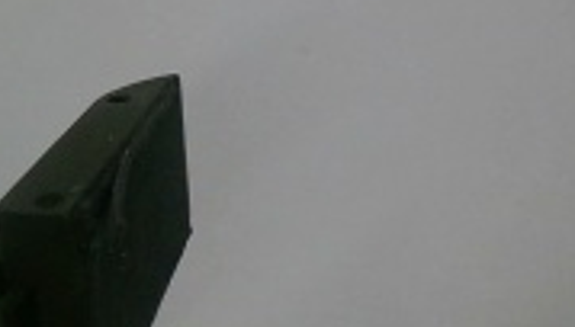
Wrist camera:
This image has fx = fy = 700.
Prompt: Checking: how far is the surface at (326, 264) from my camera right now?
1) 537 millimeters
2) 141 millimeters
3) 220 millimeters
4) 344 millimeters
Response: 3

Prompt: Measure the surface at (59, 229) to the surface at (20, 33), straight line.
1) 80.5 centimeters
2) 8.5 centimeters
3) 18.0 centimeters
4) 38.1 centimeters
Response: 3

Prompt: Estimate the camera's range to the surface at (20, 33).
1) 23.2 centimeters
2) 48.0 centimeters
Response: 1

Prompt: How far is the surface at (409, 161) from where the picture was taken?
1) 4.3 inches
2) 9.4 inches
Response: 2

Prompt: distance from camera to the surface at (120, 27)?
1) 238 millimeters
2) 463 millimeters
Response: 1

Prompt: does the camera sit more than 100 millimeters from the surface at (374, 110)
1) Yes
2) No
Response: 1

